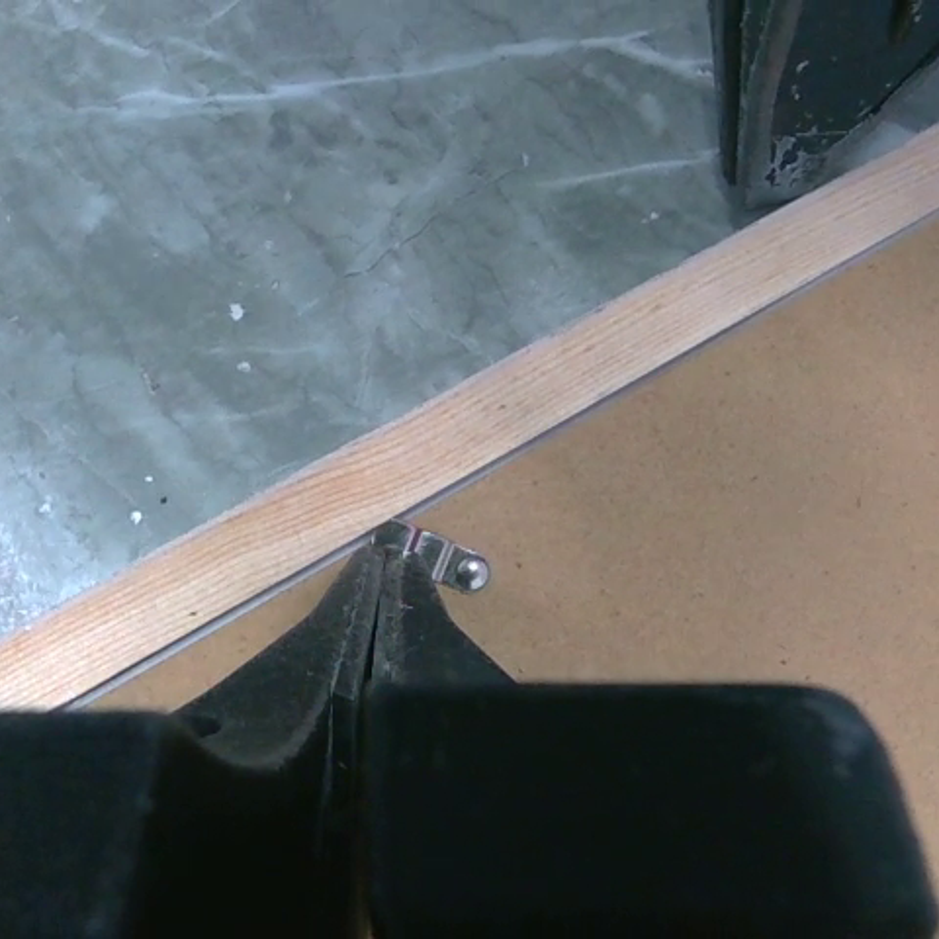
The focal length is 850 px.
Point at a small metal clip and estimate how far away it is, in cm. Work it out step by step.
Pixel: (456, 566)
Edges: (378, 528), (485, 582)
Apparent size = sqrt((485 - 378)^2 + (582 - 528)^2) = 120 px
True size: about 2.3 cm
Distance = focal length * true size / apparent size = 850 * 2.3 / 120 = 16.3 cm
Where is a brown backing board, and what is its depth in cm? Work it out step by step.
Pixel: (415, 458)
Edges: (554, 334), (593, 404)
Apparent size = sqrt((593 - 554)^2 + (404 - 334)^2) = 80 px
True size: about 1.5 cm
Distance = focal length * true size / apparent size = 850 * 1.5 / 80 = 15.9 cm
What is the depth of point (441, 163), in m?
0.18
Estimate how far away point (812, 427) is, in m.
0.17
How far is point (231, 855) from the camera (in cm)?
4.5
